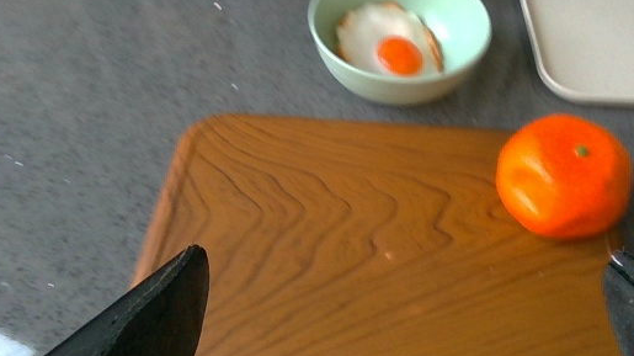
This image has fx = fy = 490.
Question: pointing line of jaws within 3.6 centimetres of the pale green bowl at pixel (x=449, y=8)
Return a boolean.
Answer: False

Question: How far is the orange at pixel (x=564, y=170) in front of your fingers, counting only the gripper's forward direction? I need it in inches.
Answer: About 5.9 inches

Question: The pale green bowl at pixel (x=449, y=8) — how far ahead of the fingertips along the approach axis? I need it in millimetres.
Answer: About 325 millimetres

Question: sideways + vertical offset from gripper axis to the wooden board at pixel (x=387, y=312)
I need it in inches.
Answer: 0.3 inches to the right, then 5.5 inches down

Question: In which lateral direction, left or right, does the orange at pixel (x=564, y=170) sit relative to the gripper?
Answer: Right

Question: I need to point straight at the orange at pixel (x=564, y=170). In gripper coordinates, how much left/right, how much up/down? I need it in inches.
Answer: 4.1 inches to the right, then 2.7 inches down

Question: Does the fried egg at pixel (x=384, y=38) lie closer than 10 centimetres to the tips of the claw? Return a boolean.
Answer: False

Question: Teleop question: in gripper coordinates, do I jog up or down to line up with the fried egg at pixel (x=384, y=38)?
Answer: Down

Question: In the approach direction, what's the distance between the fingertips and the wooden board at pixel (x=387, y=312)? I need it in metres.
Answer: About 0.116 metres

